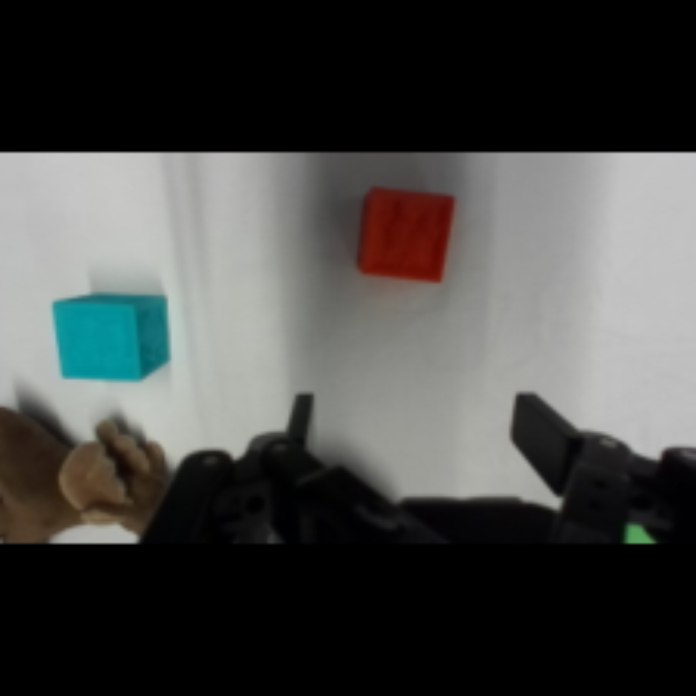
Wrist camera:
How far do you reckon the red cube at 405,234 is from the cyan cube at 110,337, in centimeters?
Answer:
They're about 21.6 centimeters apart.
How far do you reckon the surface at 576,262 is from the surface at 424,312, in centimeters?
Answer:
They're about 12.8 centimeters apart.
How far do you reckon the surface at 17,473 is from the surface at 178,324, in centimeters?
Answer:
They're about 16.8 centimeters apart.
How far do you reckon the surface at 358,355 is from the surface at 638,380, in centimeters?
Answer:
They're about 24.5 centimeters apart.
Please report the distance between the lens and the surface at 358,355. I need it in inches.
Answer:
I'd estimate 12.6 inches.
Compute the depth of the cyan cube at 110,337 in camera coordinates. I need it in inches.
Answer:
I'd say 10.4 inches.
